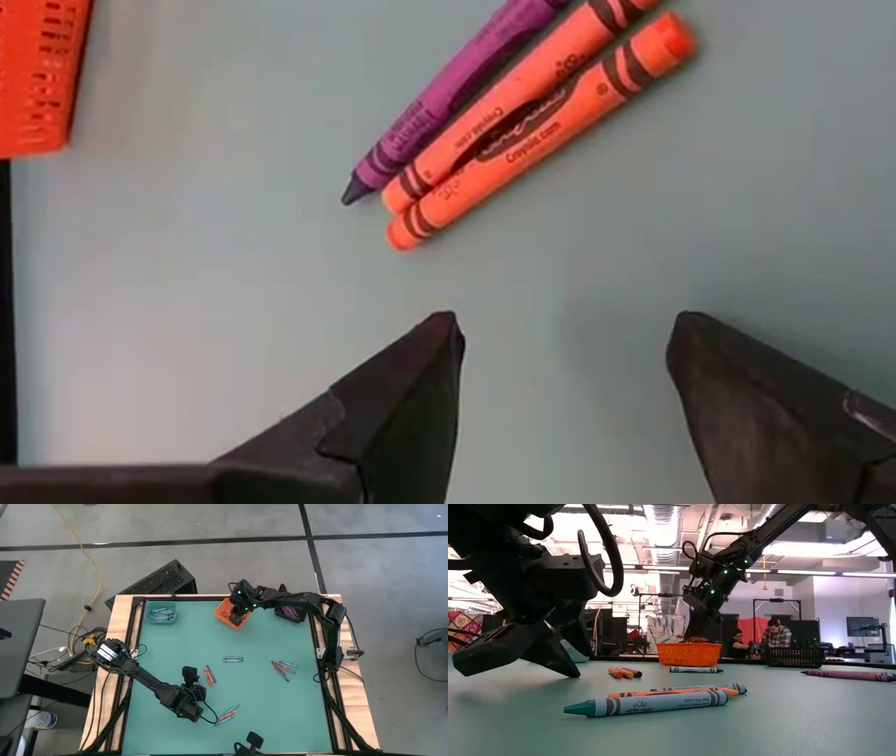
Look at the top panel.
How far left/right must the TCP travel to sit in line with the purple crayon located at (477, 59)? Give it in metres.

Left by 0.018 m.

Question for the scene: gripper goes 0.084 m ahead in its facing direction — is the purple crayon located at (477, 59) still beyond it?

Nope.

